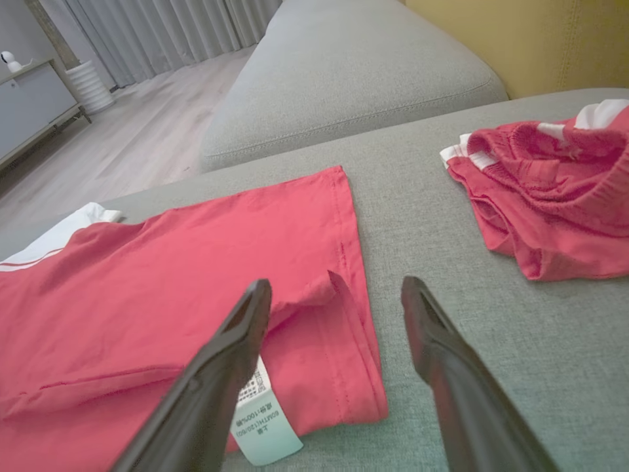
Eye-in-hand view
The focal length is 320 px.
Prompt: How far into the scene is the surface at 440,373, counting from the camera? I need it in cm. Digits only.
Response: 7.3

Prompt: What's the range from the camera to the surface at 16,80? I need it in cm. Digits only.
Response: 215.4

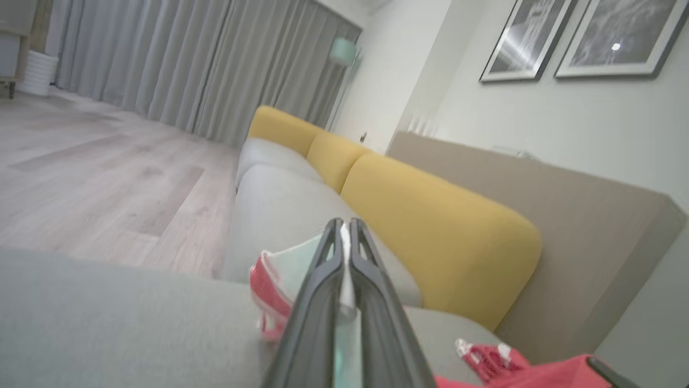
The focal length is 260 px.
Prompt: How far into the scene is the surface at 561,53, counting from the camera? I need it in cm. Digits only.
Response: 126.4

Prompt: What's the range from the camera to the surface at 85,54? I need it in cm. Digits only.
Response: 268.6

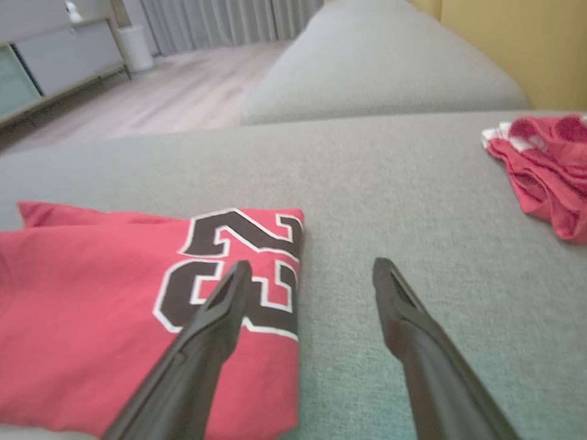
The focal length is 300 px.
Prompt: How far into the scene is the surface at 454,216, counting from the camera? I need it in cm. Digits only.
Response: 21.0

Prompt: What's the range from the camera to the surface at 210,21? I need it in cm. Digits only.
Response: 345.2

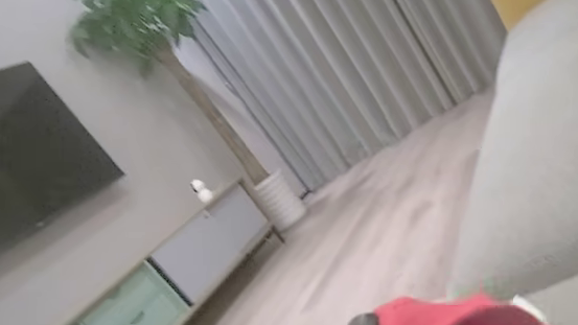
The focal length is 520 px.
Prompt: How far into the scene is the surface at 387,79, counting from the camera? I need it in cm. Digits only.
Response: 391.5

Prompt: What's the range from the camera to the surface at 379,22? I need it in cm. Digits only.
Response: 380.3

